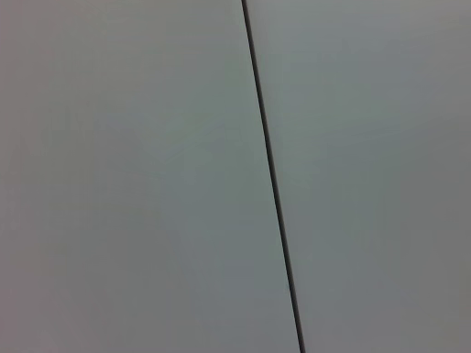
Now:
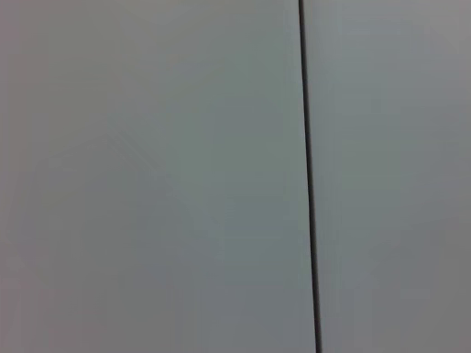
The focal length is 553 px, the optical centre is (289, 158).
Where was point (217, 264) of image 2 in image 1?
[193, 193]
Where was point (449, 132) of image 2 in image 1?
[375, 62]
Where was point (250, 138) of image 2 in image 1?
[207, 85]
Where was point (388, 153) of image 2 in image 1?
[326, 85]
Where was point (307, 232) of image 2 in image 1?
[265, 159]
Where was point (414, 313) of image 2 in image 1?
[360, 213]
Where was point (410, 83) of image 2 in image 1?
[338, 24]
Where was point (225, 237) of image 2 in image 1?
[197, 171]
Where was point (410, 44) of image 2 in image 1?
out of view
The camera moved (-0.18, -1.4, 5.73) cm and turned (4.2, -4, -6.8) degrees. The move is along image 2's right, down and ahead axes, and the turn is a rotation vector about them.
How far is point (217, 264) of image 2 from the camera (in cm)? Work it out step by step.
Same point in image 1: (193, 193)
Lens distortion: small
With the camera's turn undone = (193, 193) rotated by (-4.2, 4, 6.8) degrees = (226, 224)
Disparity in y = 224 - 264 = -40 px
Pixels from centre = 224 - 158 = 66 px
Depth = (focal length · move down - pixels from centre · move ahead) / disparity = (553 · (-1.4) - 66 · 5.73) / (-40) = (-774.2 - 378.18) / (-40) = -1152.38 / (-40) = 28.8 cm
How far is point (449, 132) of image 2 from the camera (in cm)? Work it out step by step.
Same point in image 1: (375, 62)
Lens distortion: small
With the camera's turn undone = (375, 62) rotated by (-4.2, 4, 6.8) degrees = (422, 115)
Disparity in x = 422 - 449 = -27 px
Pixels from centre = 422 - 289 = 133 px
Depth = (focal length · move right - pixels from centre · move ahead) / disparity = (553 · (-0.18) - 133 · 5.73) / (-27) = (-99.54 - 762.09) / (-27) = -861.63 / (-27) = 31.9 cm
